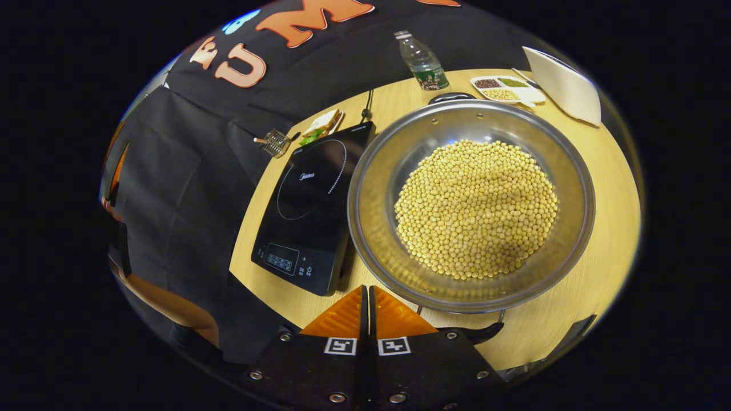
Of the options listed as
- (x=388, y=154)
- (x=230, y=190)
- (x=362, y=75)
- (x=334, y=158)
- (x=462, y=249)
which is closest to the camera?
(x=462, y=249)

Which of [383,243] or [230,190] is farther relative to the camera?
[230,190]

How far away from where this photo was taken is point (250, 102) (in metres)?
0.62

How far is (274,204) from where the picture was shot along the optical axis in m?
0.38

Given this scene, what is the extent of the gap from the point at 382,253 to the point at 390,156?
0.15 metres

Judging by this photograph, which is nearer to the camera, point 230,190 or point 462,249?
point 462,249

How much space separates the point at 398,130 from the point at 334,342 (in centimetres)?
25.4

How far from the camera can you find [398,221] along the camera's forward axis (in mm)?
236

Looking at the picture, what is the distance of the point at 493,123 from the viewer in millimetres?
172

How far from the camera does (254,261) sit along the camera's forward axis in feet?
1.09

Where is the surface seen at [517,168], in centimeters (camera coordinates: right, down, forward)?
(18.6, -5.8, 16.2)

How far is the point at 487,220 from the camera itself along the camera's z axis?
0.17 metres

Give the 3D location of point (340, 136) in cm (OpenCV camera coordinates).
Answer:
(-5.5, -17.7, 35.5)

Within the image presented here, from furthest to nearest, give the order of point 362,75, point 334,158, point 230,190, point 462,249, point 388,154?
point 230,190, point 362,75, point 334,158, point 388,154, point 462,249

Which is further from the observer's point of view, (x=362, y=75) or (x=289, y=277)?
(x=362, y=75)

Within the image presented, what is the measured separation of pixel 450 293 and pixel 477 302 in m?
0.03

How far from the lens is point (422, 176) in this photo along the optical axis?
239 mm

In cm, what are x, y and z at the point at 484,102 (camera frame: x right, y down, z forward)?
(14.8, -15.3, 15.5)

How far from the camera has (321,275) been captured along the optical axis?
0.23m

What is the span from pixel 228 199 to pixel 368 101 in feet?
3.10

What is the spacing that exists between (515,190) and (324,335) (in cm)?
23.3

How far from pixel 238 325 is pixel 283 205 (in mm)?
953

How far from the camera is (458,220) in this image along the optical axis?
0.626 feet
